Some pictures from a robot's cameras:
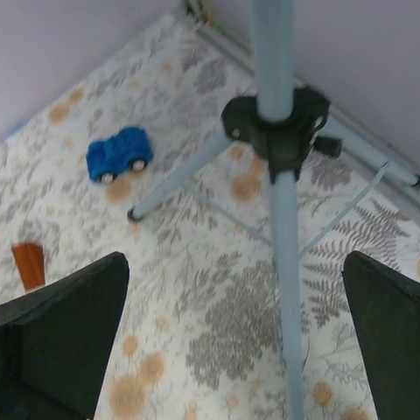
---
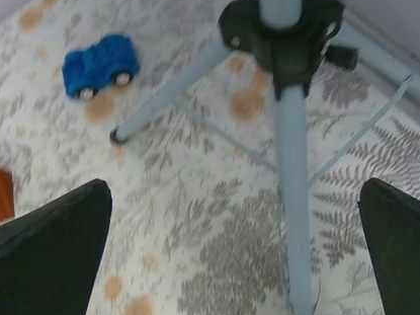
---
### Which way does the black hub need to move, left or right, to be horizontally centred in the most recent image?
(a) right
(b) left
(b) left

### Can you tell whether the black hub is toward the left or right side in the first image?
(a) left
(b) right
(b) right

